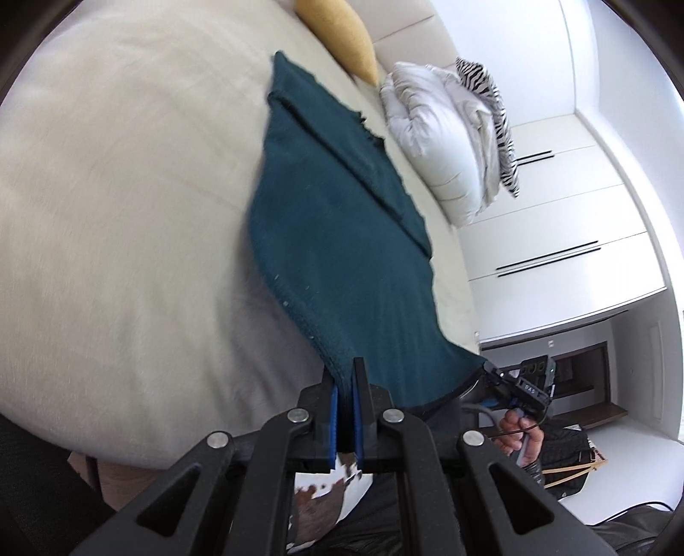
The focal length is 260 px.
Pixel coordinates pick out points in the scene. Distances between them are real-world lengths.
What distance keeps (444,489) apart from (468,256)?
2.163 metres

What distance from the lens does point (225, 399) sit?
129mm

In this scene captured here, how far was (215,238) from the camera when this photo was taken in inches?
5.76

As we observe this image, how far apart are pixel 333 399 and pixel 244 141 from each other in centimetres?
20.3

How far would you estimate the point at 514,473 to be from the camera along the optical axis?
0.048 metres

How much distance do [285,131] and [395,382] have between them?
0.959 feet

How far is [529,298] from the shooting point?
1580 mm

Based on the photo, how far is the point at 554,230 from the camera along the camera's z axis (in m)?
1.516

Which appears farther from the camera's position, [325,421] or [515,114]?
[515,114]

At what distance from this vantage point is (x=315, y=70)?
35.4 cm

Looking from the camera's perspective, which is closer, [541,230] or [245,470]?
[245,470]

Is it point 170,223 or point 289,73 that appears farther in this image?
point 289,73

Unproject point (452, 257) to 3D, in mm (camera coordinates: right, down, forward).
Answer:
(430, -148, 951)

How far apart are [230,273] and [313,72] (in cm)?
43.5

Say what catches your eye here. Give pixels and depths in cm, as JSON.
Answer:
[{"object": "bed", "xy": [128, 193], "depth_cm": 9.9}, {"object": "teal garment", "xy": [333, 239], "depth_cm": 25.8}]

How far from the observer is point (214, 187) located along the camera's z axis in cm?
15.0

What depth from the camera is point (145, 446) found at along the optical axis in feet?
0.270

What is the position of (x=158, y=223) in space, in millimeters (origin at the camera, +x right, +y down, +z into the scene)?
(-101, -40, 114)
